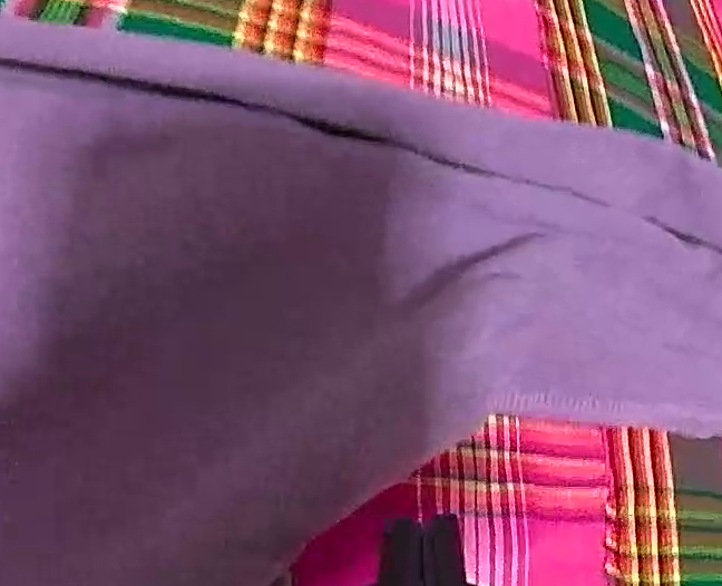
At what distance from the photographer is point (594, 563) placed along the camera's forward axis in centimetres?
17.9

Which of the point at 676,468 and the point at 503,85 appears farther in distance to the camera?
the point at 503,85

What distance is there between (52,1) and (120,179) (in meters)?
0.080

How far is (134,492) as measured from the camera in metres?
0.132

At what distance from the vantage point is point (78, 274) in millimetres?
147

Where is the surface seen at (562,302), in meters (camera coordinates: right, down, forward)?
(0.060, 0.002, 0.200)

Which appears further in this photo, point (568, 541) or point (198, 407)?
point (568, 541)

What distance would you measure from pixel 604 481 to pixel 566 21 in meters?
0.218

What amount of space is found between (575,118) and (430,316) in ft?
0.460

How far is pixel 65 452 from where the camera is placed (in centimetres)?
13.1

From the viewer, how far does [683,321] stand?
0.226 m

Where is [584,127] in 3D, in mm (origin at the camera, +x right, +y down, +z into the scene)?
(71, -54, 208)

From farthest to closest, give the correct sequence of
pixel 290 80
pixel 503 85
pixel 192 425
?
pixel 503 85, pixel 290 80, pixel 192 425

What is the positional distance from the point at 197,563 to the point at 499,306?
101 millimetres

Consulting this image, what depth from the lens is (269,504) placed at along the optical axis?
140 mm

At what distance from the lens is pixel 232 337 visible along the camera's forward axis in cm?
15.5

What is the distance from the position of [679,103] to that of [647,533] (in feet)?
0.746

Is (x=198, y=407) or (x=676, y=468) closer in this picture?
(x=198, y=407)

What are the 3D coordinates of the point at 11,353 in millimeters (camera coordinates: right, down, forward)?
(-76, 12, 134)

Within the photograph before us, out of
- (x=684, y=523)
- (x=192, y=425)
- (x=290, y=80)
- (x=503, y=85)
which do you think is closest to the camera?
(x=192, y=425)

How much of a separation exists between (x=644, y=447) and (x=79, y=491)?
0.561 ft

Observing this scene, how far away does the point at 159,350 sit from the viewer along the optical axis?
0.147m

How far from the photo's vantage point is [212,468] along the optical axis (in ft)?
0.458
